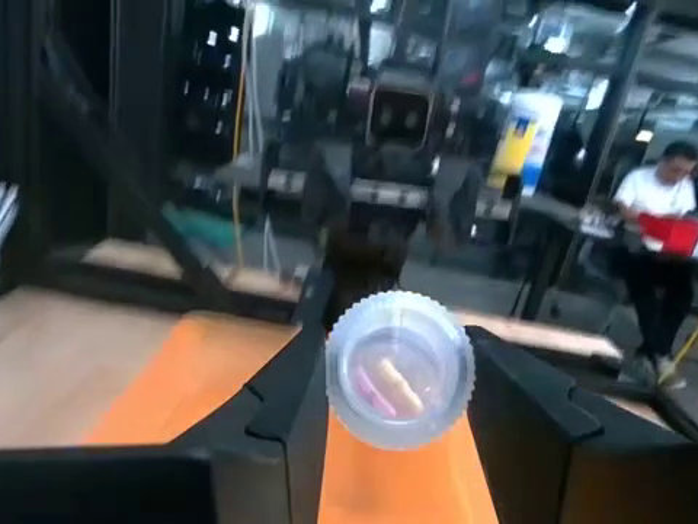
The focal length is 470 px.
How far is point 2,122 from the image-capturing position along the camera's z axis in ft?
1.520

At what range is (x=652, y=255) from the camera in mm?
2077

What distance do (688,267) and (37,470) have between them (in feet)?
9.320

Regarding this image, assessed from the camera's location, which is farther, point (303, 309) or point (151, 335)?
point (303, 309)

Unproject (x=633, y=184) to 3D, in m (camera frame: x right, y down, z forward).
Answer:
(1.782, -0.488, 2.912)

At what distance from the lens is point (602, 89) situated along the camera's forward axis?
3218 millimetres

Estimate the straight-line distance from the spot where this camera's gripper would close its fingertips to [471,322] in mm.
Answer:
589

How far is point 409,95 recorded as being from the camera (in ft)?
1.108

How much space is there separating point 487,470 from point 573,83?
3716 millimetres

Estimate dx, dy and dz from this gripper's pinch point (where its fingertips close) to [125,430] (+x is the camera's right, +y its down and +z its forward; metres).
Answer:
(-0.147, 0.082, 0.175)

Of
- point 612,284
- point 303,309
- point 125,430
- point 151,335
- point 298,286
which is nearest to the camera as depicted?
point 125,430

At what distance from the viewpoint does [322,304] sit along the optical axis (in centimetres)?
54.1

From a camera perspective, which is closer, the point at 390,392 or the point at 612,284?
the point at 390,392

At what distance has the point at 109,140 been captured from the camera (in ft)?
1.557

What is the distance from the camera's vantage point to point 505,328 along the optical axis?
67.0 centimetres

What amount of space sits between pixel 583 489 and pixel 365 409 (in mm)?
47

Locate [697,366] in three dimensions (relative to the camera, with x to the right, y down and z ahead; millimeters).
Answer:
(2097, 626, 2780)

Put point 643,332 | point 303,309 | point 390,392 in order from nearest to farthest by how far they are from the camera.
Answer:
point 390,392
point 303,309
point 643,332

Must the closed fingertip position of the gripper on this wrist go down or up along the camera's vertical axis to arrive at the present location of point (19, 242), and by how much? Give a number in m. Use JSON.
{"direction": "up", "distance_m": 0.040}

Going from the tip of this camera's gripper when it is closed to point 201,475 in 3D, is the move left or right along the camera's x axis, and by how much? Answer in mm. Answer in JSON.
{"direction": "left", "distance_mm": 24}

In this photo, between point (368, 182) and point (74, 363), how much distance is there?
30.3 centimetres

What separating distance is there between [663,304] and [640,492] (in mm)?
3102

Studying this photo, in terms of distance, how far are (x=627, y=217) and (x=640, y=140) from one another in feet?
4.297

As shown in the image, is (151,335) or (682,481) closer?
(682,481)

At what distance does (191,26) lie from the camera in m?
2.787

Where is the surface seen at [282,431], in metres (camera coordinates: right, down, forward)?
(-0.009, 0.022, 0.061)

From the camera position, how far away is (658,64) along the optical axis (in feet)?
10.326
